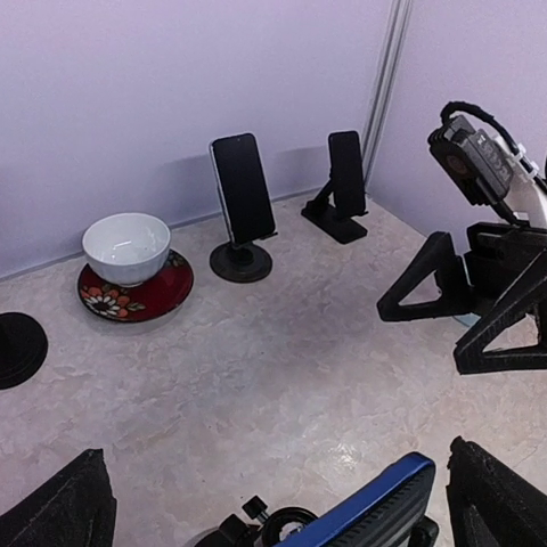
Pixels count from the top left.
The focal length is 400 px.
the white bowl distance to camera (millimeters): 536
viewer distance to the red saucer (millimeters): 498
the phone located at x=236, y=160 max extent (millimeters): 142
